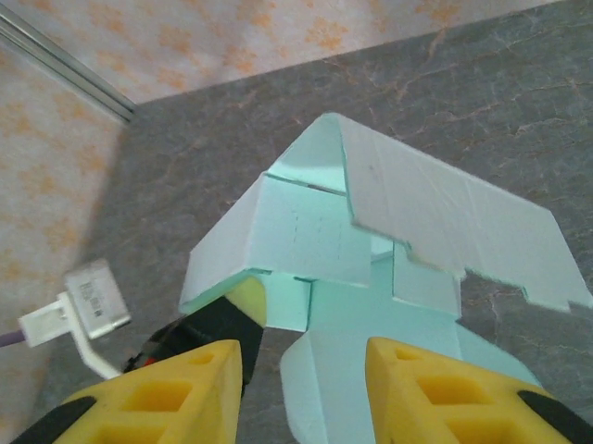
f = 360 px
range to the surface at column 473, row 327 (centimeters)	31.3
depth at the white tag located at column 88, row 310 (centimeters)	19.8
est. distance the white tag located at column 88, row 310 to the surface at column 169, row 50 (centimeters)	46.9
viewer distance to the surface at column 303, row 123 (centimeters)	48.4
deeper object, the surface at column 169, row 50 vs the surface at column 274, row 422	surface at column 169, row 50
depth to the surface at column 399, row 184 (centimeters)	9.5
